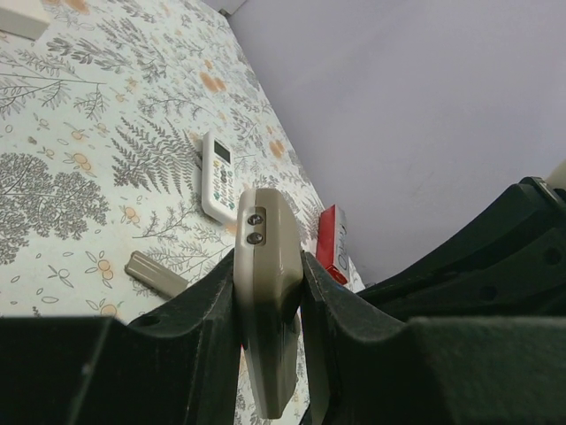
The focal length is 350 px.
Which is further off, the spot at pixel (113, 76) or the spot at pixel (430, 203)?
the spot at pixel (430, 203)

How far back from the lens is the spot at pixel (488, 166)? No need to be exact. Write numbers in words.
sixty-eight centimetres

Determine the distance from the spot at pixel (410, 86) to the spot at pixel (488, 166). No need to be exact. Write numbers in words.
twenty-three centimetres

Estimate the distance that separates the spot at pixel (204, 299) and the spot at pixel (430, 203). No need to be exact. Write numbers in words.
seventy-three centimetres

camera to the spot at pixel (410, 86) distance pls
No need to be exact. Write numbers in words.
seventy-two centimetres

Which is further into the scene, the spot at pixel (201, 179) or the spot at pixel (204, 299)?
the spot at pixel (201, 179)

What's the depth to the spot at pixel (376, 19)? No need to be exact. Write numbers in words.
seventy-three centimetres

distance from the spot at pixel (201, 179) to the spot at pixel (376, 19)? No need to be exact. Write numbers in words.
fifty-six centimetres

